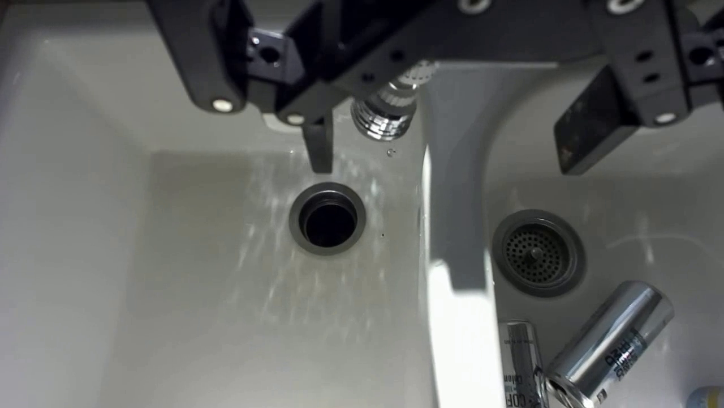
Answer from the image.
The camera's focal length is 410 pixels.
**Give me the range from the camera to pixel (244, 340). Reply in plain English.**
336 mm from the camera.

